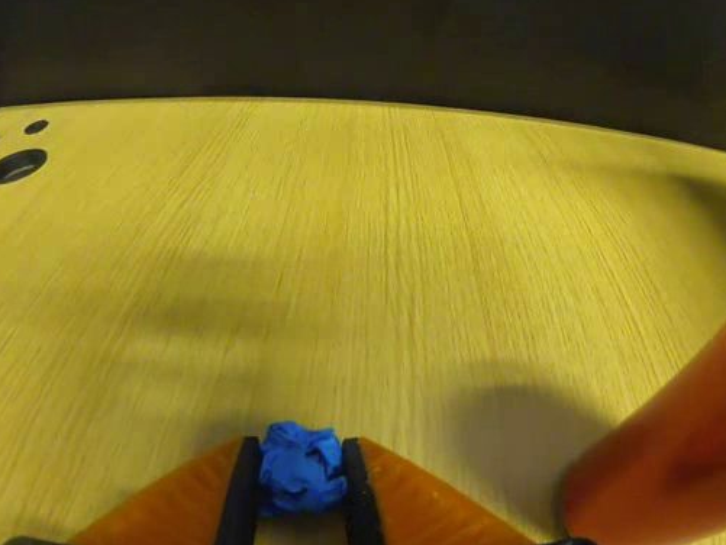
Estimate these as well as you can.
the depth at the spot at (422,483)? Reply in plain English. Answer: 11.4 cm from the camera.
Does the pale wood-grain tabletop at pixel (238,263) lie farther from the camera than the spot at (163,506)? Answer: Yes.
Could you work out the distance between the pale wood-grain tabletop at pixel (238,263) and the spot at (119,377)? Reply in plain English. Answer: About 8.4 cm, straight-line.
How far is the spot at (252,384) from me, looking through this camera? Reply in plain English. Answer: Somewhere near 16.6 cm.
depth from camera for the spot at (284,254)
Reply in plain English. Answer: It's 22.3 cm away.
If I'm looking through this camera, how far away is the spot at (119,377)? Reply in plain English. Answer: 15.8 cm, roughly.
